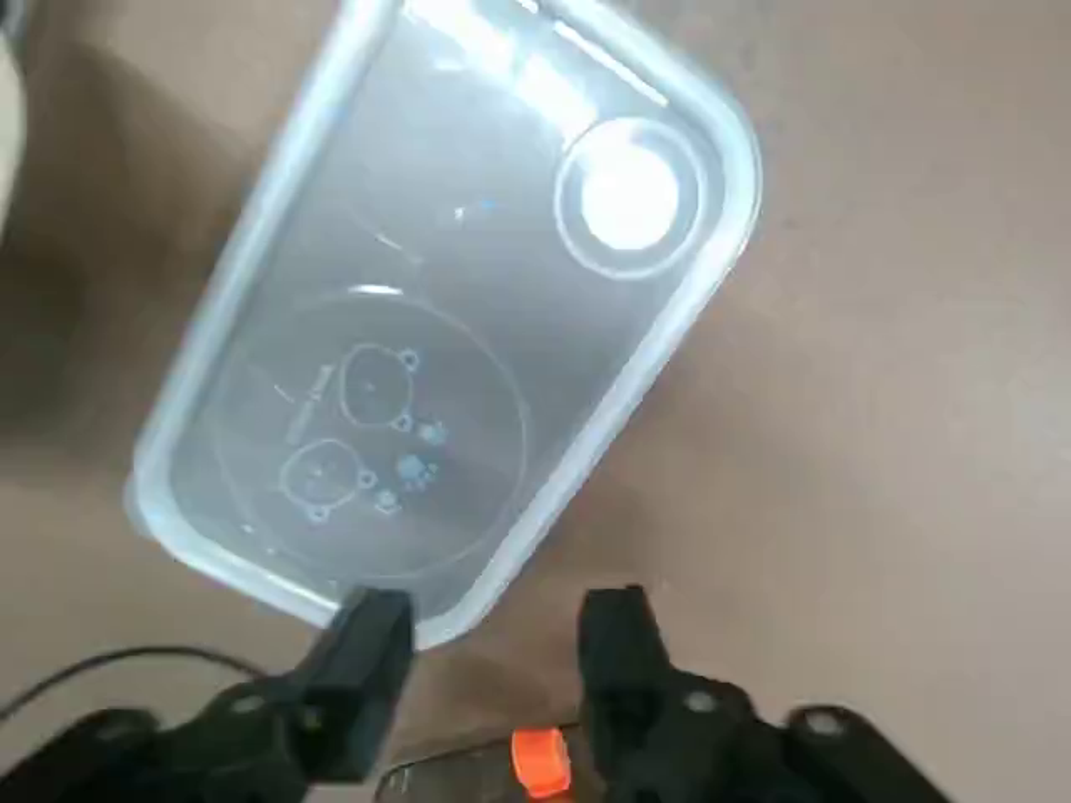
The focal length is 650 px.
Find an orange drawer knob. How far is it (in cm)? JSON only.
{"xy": [534, 763], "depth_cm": 19.7}
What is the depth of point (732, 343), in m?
0.184
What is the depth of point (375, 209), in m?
0.166
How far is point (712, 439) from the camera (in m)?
0.194
